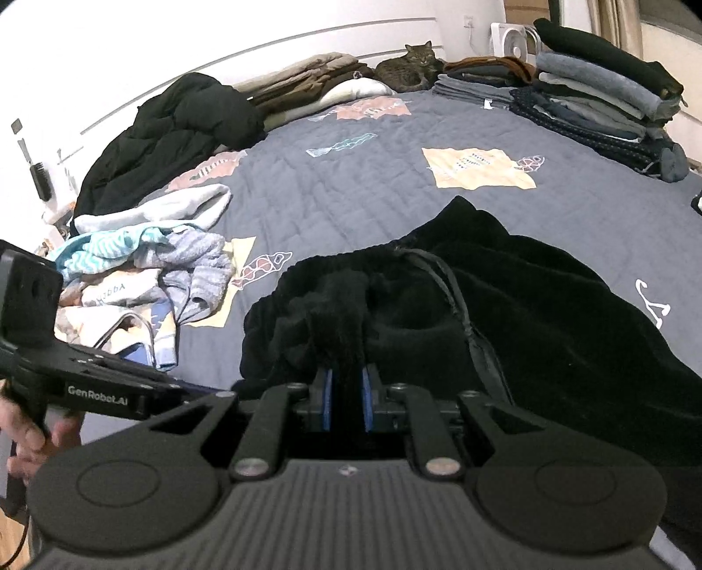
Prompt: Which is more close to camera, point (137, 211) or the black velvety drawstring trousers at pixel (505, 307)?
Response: the black velvety drawstring trousers at pixel (505, 307)

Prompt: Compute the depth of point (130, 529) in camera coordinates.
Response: about 3.3 centimetres

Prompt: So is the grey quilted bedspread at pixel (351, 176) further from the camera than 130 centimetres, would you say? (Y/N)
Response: N

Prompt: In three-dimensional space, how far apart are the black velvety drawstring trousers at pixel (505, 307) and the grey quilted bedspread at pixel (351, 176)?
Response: about 42.5 centimetres

